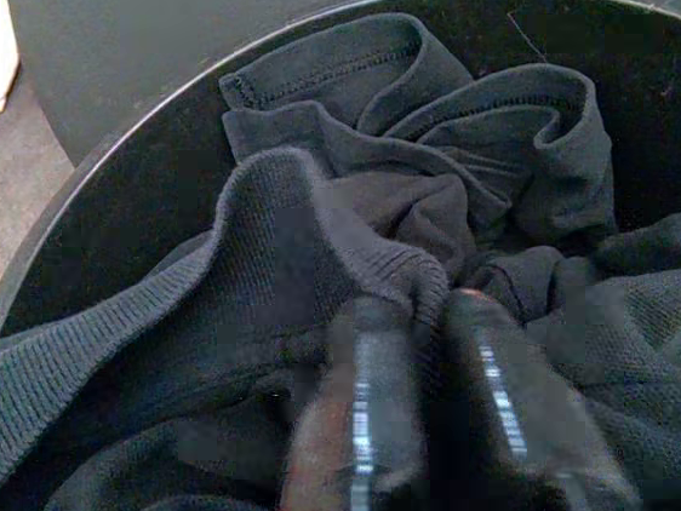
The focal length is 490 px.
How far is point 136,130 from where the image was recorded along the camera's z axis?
21.6cm

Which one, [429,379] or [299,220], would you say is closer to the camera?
[429,379]

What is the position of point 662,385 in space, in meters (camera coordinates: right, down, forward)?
(0.060, 0.024, 0.090)

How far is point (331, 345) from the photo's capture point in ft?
0.239

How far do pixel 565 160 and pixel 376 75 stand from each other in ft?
0.289

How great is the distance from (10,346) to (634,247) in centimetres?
15.0

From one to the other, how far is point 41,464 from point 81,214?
0.128m

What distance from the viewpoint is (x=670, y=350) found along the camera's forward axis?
9.3 centimetres

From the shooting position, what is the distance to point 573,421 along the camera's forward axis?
0.187 ft

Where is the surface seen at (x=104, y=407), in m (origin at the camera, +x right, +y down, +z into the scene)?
(-0.050, 0.032, 0.105)

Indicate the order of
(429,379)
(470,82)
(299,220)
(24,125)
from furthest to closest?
(24,125) → (470,82) → (299,220) → (429,379)

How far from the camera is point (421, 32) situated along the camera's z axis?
0.205 metres

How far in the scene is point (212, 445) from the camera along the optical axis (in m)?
0.104

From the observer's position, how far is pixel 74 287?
20.2cm

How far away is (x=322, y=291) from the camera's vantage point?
100 millimetres

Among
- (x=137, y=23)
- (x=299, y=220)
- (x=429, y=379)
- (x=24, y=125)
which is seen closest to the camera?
(x=429, y=379)

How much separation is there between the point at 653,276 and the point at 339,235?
0.068 m

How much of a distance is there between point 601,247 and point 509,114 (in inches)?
3.14

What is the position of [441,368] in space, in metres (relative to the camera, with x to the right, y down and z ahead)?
(0.015, 0.017, 0.075)

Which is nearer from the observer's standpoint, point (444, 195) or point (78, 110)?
point (444, 195)

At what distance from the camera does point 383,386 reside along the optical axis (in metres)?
0.060

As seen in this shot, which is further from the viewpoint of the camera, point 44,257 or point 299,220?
point 44,257

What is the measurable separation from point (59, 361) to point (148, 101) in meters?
0.158
